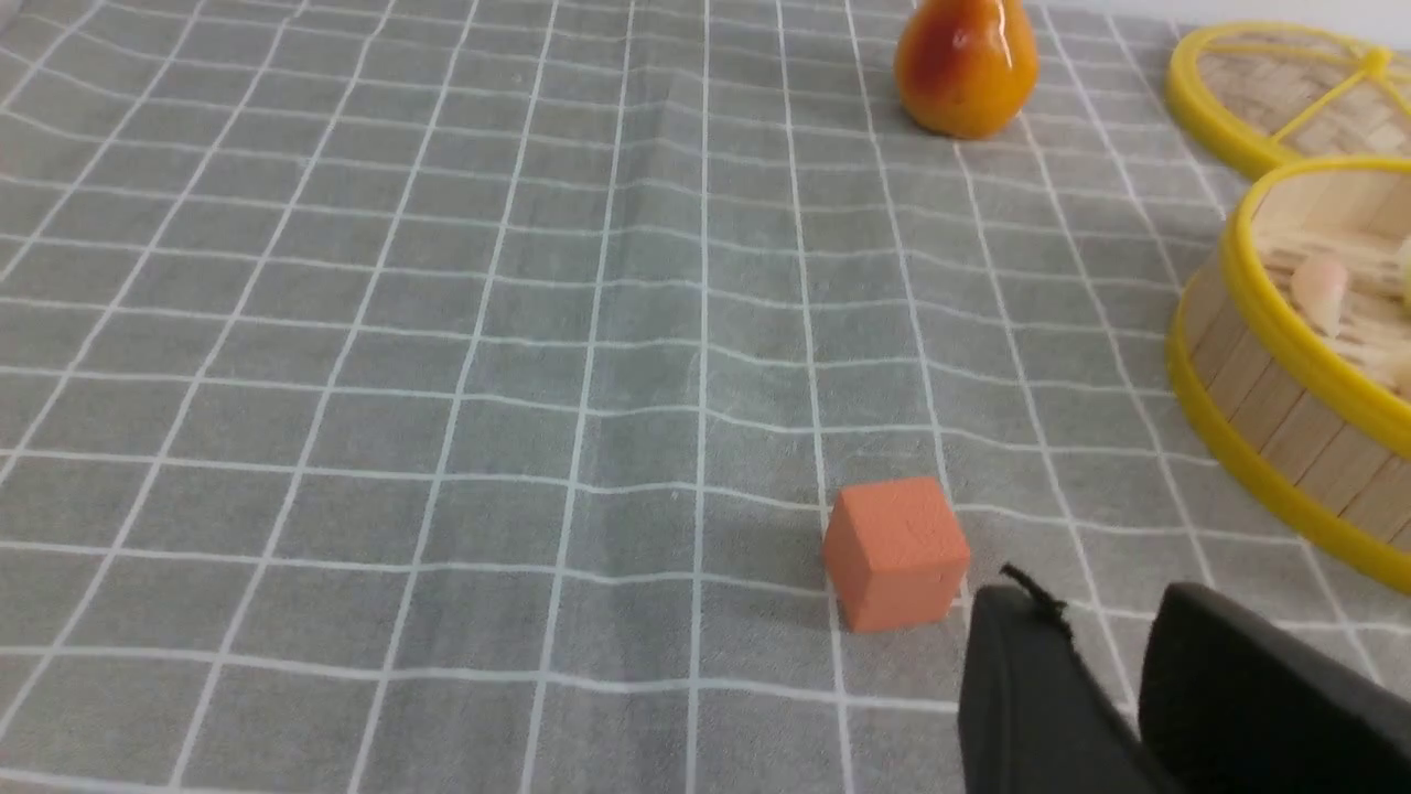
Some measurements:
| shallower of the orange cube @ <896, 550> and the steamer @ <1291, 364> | The orange cube. |
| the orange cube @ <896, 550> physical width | 5.0 cm. |
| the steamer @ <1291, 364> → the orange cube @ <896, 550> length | 18.0 cm. |
